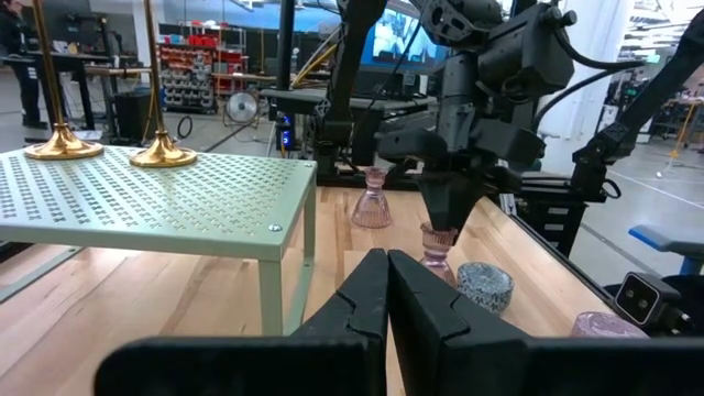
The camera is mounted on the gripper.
Distance from the claw tips to the gold holder at (64,147) is estimated at 413 mm.
